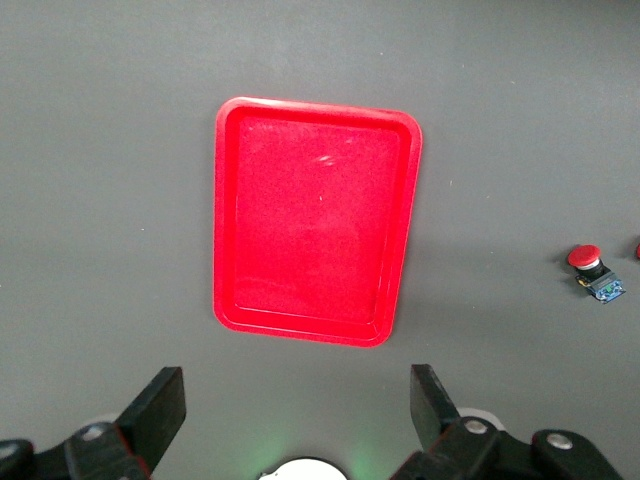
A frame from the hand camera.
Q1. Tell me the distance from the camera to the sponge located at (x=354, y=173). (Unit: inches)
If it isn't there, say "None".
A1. None

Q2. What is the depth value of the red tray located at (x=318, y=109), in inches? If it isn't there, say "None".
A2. Around 19.6 in.

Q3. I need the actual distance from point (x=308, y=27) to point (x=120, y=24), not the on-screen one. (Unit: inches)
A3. It's about 9.7 in.

